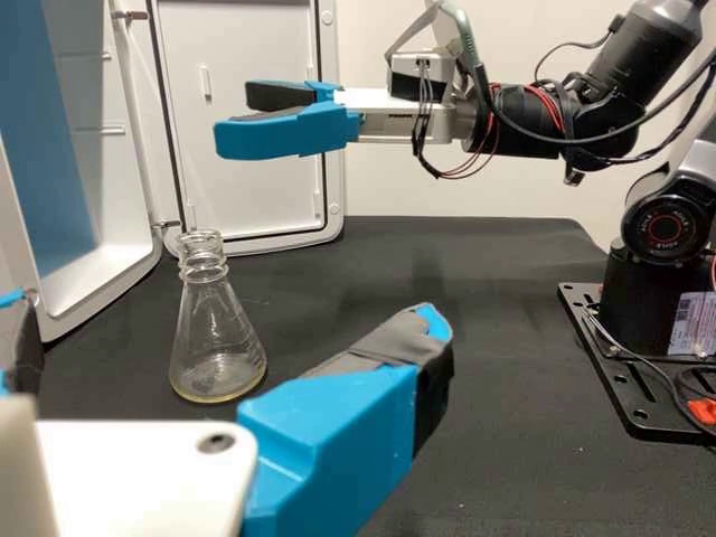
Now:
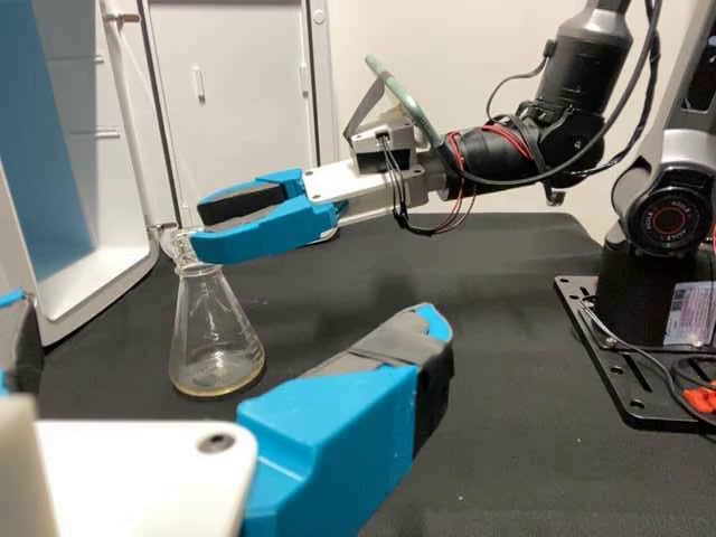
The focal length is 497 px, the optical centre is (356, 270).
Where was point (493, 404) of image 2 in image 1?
[495, 410]
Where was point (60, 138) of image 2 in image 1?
[67, 134]
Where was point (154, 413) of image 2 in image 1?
[154, 412]
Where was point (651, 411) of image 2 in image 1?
[654, 421]
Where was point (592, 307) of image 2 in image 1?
[596, 314]
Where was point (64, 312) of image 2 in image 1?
[66, 309]
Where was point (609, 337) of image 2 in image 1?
[612, 345]
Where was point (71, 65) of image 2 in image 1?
[78, 61]
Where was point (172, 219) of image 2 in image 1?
[176, 218]
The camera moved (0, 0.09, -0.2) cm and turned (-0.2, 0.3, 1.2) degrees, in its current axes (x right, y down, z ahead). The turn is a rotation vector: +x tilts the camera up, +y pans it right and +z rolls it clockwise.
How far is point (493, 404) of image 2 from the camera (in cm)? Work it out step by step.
Same point in image 1: (495, 410)
Lens distortion: small
Without the rotation = (495, 410) rotated by (0.2, -0.3, -1.2) degrees = (495, 405)
Disparity in x = 495 − 493 = 2 px, too small to triangulate
Estimated depth ≈ 38.7 cm
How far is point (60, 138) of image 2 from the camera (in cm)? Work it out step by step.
Same point in image 1: (67, 134)
Lens distortion: small
Without the rotation = (67, 134) rotated by (0.2, -0.3, -1.2) degrees = (60, 138)
Disparity in x = 60 − 60 = 0 px, too small to triangulate
Estimated depth ≈ 61.7 cm
